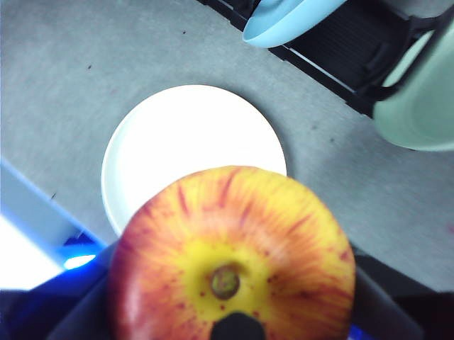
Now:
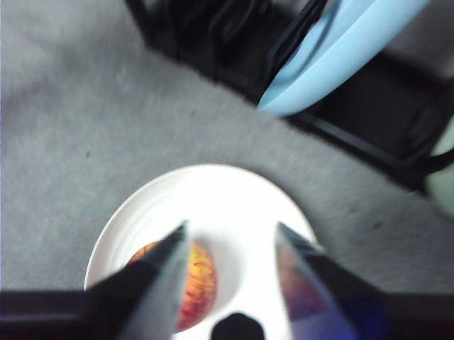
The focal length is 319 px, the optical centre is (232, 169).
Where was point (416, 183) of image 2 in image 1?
[366, 108]
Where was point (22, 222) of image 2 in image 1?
[38, 125]
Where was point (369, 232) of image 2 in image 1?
[323, 145]
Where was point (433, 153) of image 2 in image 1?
[384, 83]
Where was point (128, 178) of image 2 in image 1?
[127, 91]
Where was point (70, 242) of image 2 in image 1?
[83, 143]
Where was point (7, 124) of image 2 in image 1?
[9, 33]
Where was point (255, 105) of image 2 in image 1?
[241, 29]
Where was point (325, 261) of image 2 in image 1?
on the gripper
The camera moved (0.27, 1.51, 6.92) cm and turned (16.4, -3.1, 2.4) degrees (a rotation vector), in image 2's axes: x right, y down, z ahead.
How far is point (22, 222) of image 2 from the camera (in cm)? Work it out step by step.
Same point in image 1: (38, 125)
Lens distortion: small
Without the rotation = (38, 125) rotated by (-16.4, 3.1, -2.4) degrees = (60, 225)
Shift in x = 60 − 22 = 38 px
Pixels from centre = 60 − 232 = -172 px
Depth = (focal length × move right − pixels from centre × move ahead) ÷ shift = (319 × 0.27 − (-172) × 6.92) ÷ 38 = (86.13 − (-1190.24)) ÷ 38 = 1276.37 ÷ 38 = 33.6 cm
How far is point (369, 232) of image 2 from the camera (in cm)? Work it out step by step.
Same point in image 1: (323, 145)
Lens distortion: small
Without the rotation = (323, 145) rotated by (-16.4, 3.1, -2.4) degrees = (345, 233)
Shift in x = 345 − 369 = -24 px
Pixels from centre = 345 − 232 = 113 px
Depth = (focal length × move right − pixels from centre × move ahead) ÷ shift = (319 × 0.27 − 113 × 6.92) ÷ (-24) = (86.13 − 781.96) ÷ (-24) = -695.83 ÷ (-24) = 29.0 cm
